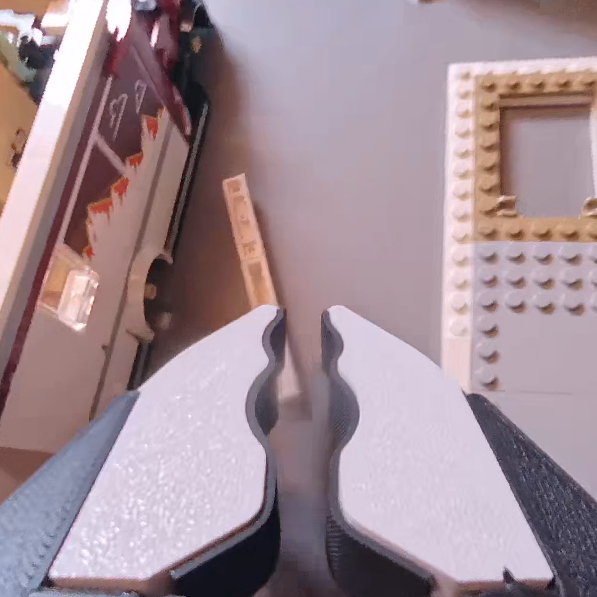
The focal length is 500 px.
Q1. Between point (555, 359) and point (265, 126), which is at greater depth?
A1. point (265, 126)

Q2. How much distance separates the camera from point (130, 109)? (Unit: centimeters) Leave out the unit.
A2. 15.1

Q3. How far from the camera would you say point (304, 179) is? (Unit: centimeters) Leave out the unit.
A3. 18.8

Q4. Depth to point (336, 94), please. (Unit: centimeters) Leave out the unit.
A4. 20.0

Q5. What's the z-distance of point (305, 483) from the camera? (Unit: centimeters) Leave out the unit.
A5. 14.7

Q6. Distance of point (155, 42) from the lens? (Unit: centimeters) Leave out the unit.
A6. 17.5

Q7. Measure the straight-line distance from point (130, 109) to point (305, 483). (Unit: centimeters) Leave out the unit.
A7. 12.2

